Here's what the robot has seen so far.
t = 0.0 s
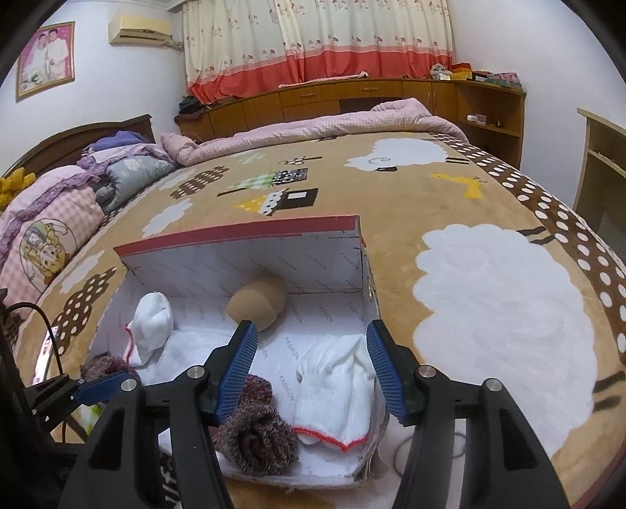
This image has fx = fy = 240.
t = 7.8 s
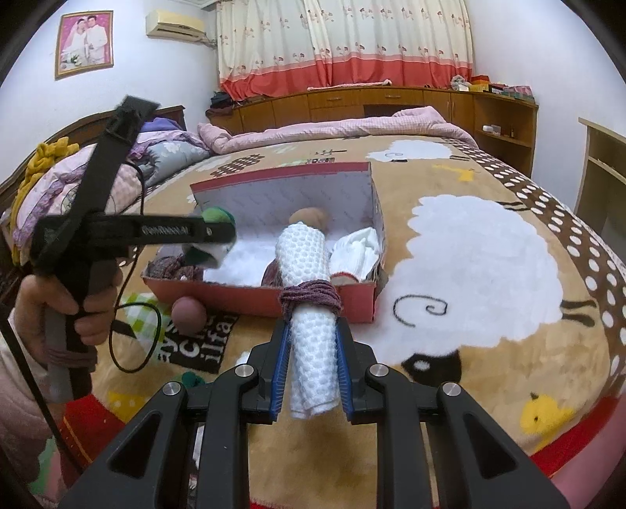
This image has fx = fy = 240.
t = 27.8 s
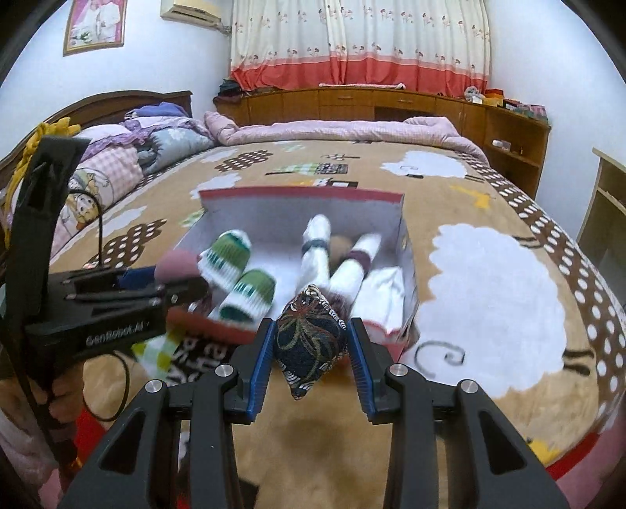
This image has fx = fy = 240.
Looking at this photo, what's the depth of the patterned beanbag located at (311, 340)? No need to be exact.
11 cm
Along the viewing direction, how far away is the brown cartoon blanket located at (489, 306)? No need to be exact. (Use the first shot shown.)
18 cm
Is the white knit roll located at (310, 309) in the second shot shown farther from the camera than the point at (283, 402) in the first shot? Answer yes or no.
No
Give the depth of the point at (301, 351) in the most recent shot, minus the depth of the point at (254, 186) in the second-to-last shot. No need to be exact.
-21 cm
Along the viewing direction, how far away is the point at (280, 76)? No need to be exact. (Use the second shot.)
209 cm
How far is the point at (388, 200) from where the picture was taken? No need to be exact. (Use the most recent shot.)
25 cm
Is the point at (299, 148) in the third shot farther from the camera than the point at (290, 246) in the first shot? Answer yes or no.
Yes
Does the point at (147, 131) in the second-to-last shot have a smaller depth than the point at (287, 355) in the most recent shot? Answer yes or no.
No
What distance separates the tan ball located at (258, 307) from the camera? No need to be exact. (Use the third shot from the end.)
18 cm
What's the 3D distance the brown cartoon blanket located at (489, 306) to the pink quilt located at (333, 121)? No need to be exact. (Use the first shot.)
94 cm
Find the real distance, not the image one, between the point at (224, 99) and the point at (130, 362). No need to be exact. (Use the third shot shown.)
272 cm
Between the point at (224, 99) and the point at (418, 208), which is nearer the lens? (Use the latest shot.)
The point at (418, 208)
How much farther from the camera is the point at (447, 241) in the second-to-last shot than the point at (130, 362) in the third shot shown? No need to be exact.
7 cm
